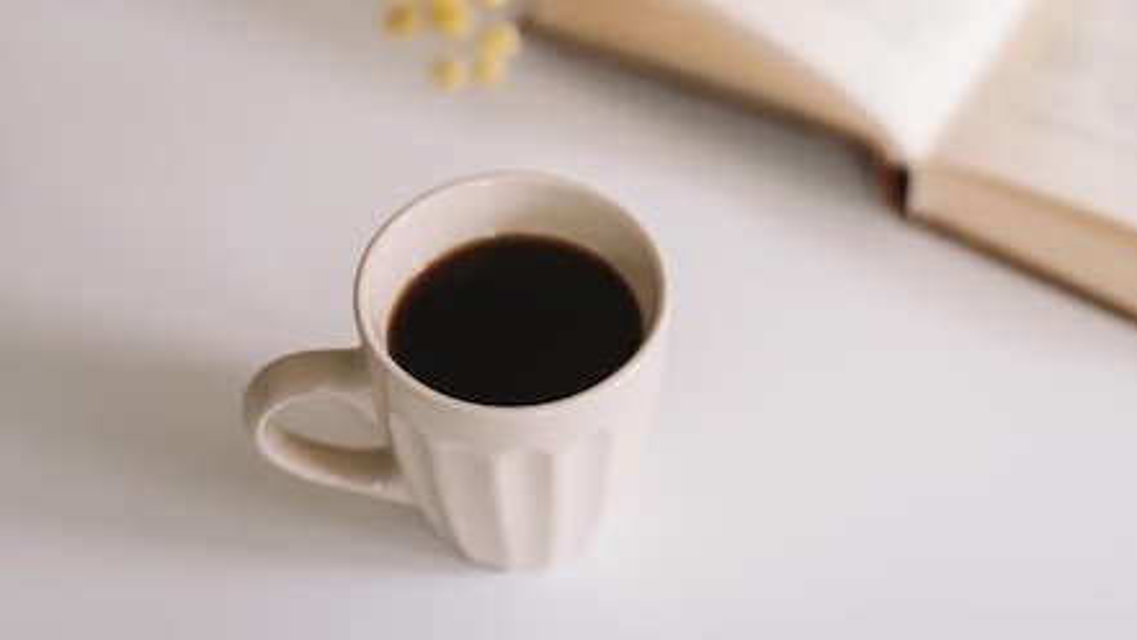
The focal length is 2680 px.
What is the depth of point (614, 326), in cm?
69.3
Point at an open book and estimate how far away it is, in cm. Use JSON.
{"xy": [1107, 34], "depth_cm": 82.4}
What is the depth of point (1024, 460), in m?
0.756
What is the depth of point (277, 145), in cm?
81.2
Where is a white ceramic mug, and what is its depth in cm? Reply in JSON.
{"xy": [475, 442], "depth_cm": 65.8}
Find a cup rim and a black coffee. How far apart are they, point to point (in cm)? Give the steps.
Cup rim: at (509, 409), depth ≈ 65.2 cm
Black coffee: at (514, 321), depth ≈ 69.6 cm
Difference in the image plane ≈ 1.7 cm
Depth difference = 69.6 - 65.2 = 4.4 cm
Total distance = √(difference in the image plane² + depth difference²) = √(1.7² + 4.4²) = 4.7 cm
